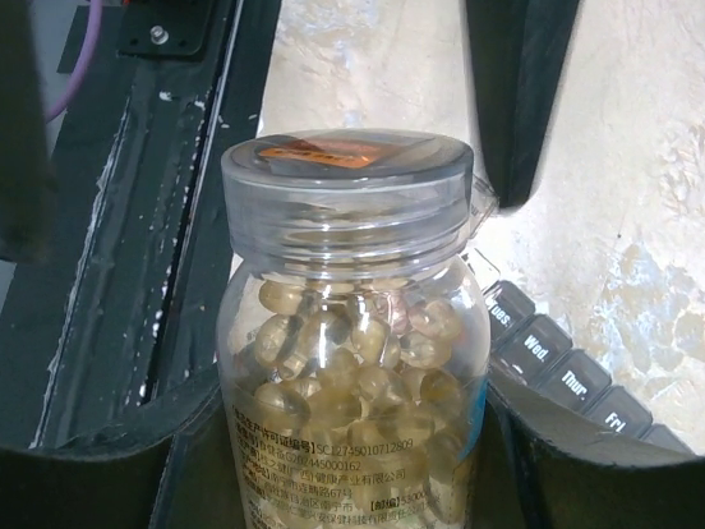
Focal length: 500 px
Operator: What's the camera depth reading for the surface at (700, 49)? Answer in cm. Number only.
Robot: 36.2
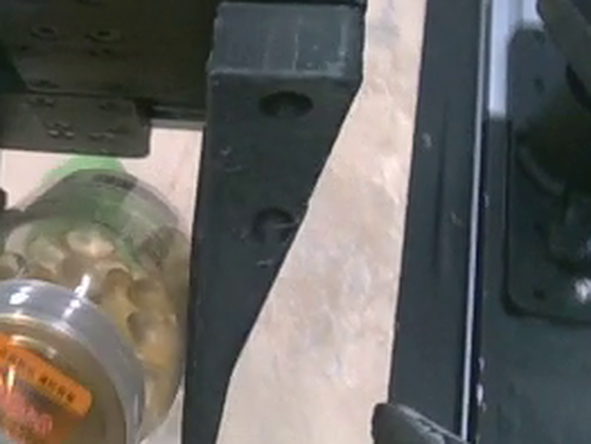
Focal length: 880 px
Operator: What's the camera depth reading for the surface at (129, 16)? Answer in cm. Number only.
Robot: 14.2
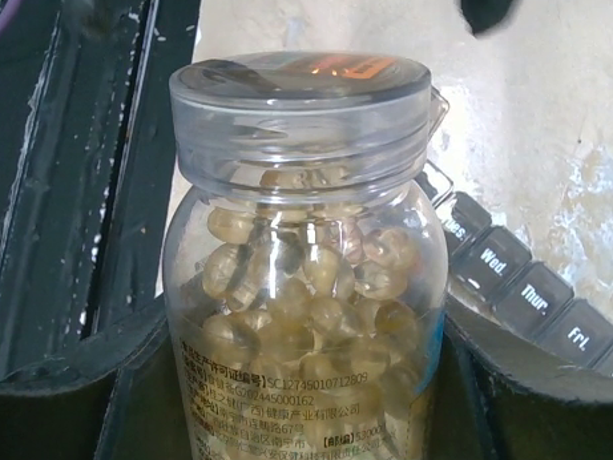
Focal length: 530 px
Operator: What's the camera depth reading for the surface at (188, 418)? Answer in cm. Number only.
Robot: 10.1
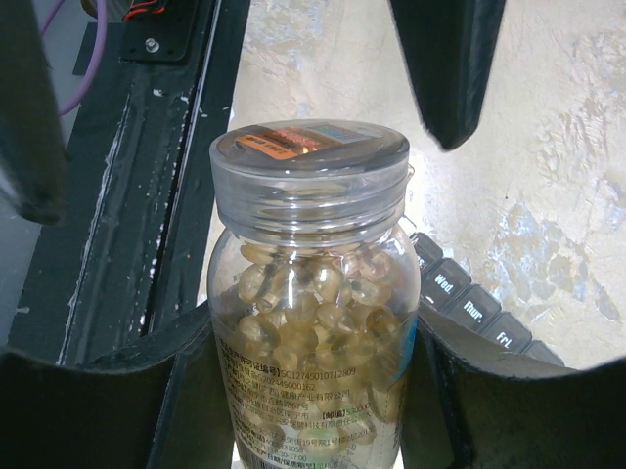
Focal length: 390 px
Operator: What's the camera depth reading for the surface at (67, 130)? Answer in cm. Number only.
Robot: 36.7
